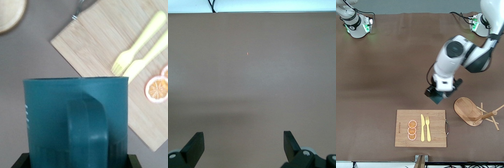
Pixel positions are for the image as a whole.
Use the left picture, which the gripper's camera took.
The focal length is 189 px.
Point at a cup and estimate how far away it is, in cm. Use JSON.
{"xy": [56, 138], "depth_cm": 11.0}
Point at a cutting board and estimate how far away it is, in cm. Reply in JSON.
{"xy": [104, 31], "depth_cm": 35.9}
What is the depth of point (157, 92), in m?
0.399
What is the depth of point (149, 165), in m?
0.447
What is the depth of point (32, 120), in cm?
11.8
